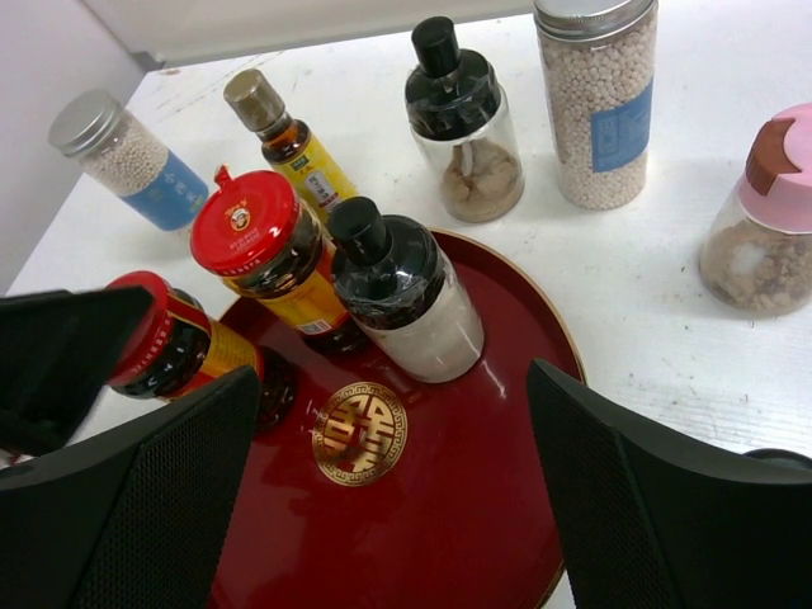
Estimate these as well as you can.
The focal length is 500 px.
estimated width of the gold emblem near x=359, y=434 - 2.8 inches
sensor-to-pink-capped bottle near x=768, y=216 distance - 8.9 inches
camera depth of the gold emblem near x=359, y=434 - 13.2 inches
